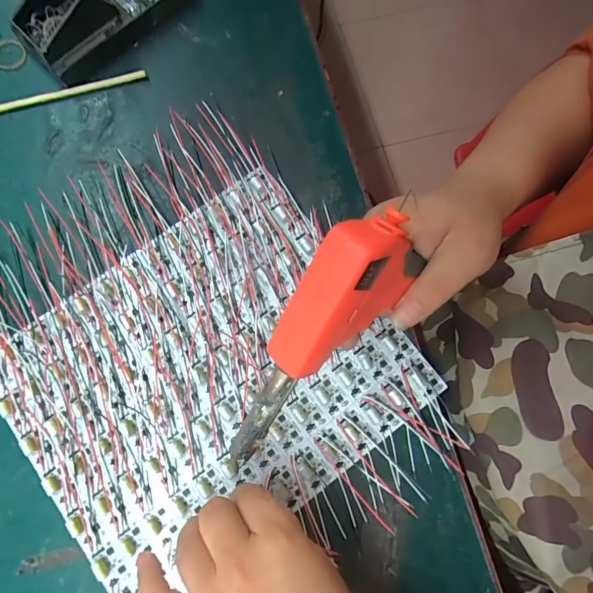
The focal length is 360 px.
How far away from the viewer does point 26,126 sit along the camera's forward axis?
1.089ft

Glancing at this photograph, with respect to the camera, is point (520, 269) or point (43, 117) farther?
point (43, 117)

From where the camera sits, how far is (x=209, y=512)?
0.667 ft

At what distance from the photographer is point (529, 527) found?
239 millimetres

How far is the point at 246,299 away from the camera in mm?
297

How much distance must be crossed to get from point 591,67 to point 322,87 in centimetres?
20.8

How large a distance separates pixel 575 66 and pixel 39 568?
563 mm

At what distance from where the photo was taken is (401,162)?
131.1 cm

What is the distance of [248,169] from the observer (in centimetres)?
32.9

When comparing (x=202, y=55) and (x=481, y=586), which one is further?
(x=202, y=55)

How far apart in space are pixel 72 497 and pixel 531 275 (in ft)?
1.196

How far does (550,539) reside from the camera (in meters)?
0.229

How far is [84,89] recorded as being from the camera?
0.340m

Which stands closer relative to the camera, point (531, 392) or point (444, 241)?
point (444, 241)

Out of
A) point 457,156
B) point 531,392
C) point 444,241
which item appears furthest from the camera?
point 457,156

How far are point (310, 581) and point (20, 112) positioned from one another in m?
0.439

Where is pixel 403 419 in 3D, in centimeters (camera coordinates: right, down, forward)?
(8.0, 9.5, 27.8)

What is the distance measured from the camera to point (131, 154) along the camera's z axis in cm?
32.6

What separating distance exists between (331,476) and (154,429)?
5.49 inches

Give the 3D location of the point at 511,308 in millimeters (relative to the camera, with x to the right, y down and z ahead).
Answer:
(153, 10, 273)

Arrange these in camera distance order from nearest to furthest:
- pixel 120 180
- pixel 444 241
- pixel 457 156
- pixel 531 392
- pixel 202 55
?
pixel 444 241
pixel 531 392
pixel 120 180
pixel 202 55
pixel 457 156

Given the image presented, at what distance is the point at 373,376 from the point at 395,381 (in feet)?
0.059

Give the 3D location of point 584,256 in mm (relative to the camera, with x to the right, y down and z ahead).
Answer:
(168, -22, 230)
